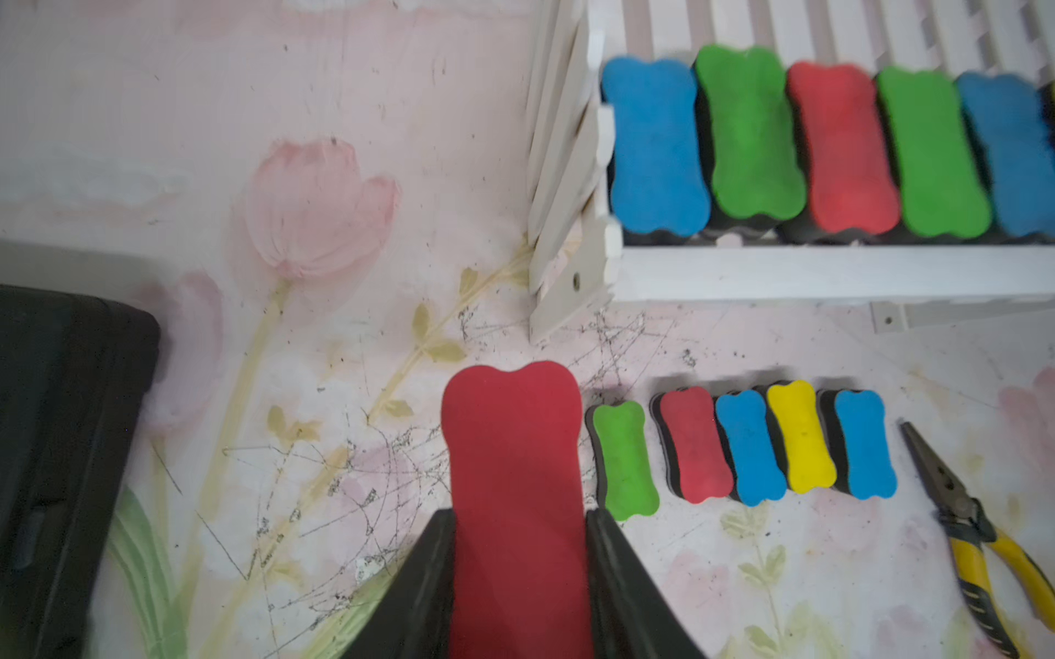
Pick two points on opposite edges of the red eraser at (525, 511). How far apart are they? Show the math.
Physical span ~ 3.0 cm
Edge pixels: (456, 514), (583, 509)
Span in the image = sqrt((583 - 456)**2 + (514 - 509)**2) = 127 px
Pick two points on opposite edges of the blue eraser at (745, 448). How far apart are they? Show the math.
Physical span ~ 3.0 cm
Edge pixels: (731, 452), (771, 442)
Span in the image = sqrt((771 - 731)**2 + (452 - 442)**2) = 41 px
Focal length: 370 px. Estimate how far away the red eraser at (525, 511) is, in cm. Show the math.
Depth = focal length * physical span / span in the image = 370 * 3.0 / 127 = 8.7 cm
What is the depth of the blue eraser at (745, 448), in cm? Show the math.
Depth = focal length * physical span / span in the image = 370 * 3.0 / 41 = 27.1 cm
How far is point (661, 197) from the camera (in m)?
0.137
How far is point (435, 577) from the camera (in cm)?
7.1
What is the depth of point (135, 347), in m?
0.232
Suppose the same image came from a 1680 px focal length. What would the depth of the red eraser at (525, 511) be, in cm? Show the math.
Depth = focal length * physical span / span in the image = 1680 * 3.0 / 127 = 39.7 cm
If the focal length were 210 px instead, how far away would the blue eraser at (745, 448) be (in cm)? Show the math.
Depth = focal length * physical span / span in the image = 210 * 3.0 / 41 = 15.4 cm
